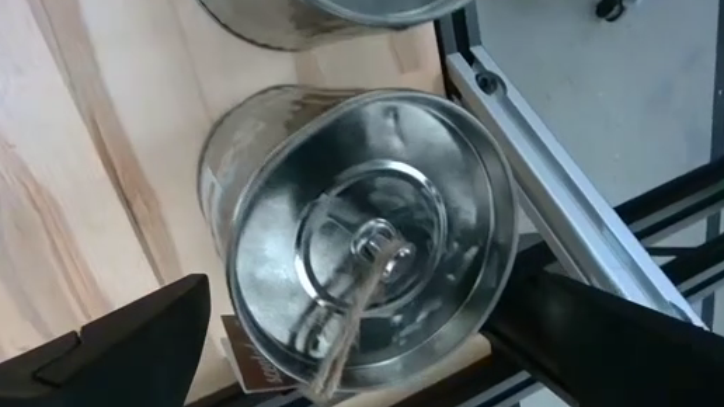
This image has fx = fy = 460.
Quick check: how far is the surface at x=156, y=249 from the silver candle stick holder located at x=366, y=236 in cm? Roughly 9.2 cm.
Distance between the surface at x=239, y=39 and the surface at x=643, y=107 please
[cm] Roughly 152.7 cm.
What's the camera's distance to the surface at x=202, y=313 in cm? Roughly 10.0 cm.
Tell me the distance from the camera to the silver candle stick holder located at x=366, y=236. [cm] Roughly 13.5 cm.
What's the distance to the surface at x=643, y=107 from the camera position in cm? Roughly 139.8 cm.
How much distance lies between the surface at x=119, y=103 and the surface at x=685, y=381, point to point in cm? Roughly 17.3 cm.
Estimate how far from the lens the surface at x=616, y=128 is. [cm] Roughly 137.6 cm.
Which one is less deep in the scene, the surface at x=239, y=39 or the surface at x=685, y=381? The surface at x=685, y=381.
